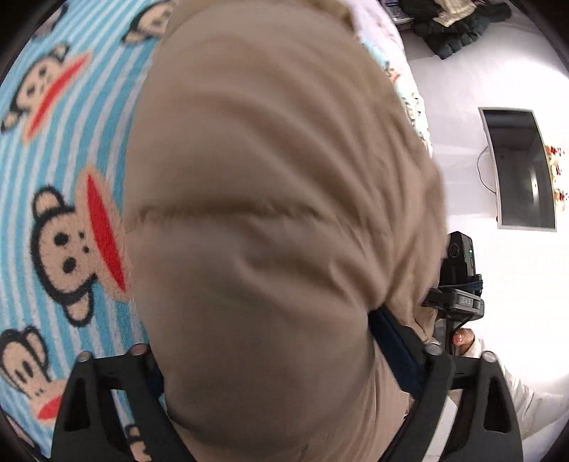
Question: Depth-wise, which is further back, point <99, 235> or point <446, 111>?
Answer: Point <446, 111>.

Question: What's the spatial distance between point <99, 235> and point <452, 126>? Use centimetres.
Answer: Around 162.6 cm.

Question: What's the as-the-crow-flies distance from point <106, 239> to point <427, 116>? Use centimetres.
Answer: Around 166.7 cm.

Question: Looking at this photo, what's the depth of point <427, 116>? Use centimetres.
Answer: Around 107.2 cm.

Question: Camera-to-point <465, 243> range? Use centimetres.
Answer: Around 19.7 cm.

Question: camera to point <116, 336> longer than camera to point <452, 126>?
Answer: No.

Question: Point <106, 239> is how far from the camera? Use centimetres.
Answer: Around 9.4 cm.

